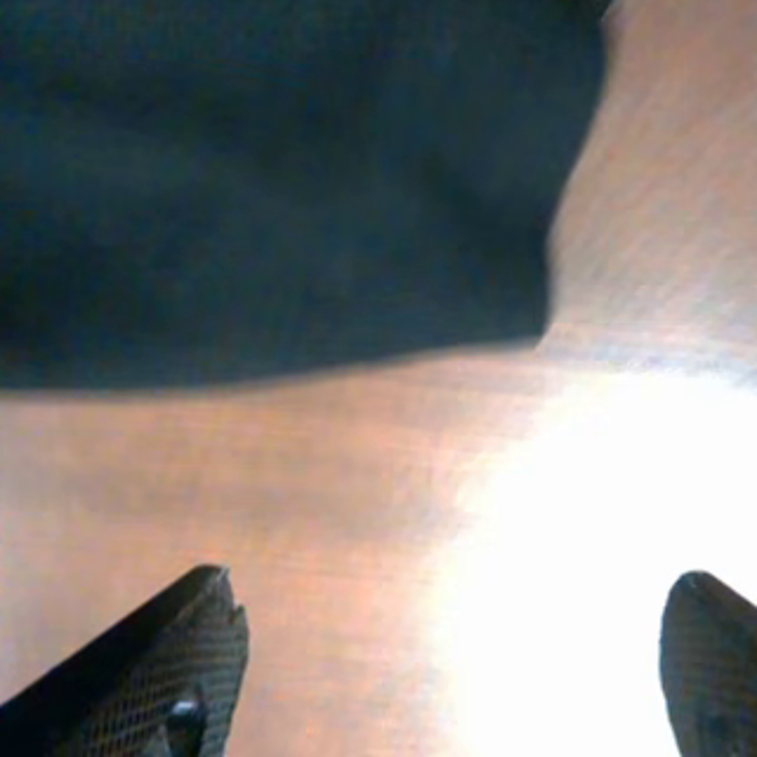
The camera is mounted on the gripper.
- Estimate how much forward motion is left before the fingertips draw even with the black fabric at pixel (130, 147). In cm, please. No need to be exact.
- 14 cm
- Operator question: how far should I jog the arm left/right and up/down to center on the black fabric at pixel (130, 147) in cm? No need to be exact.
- 9 cm left, then 3 cm up
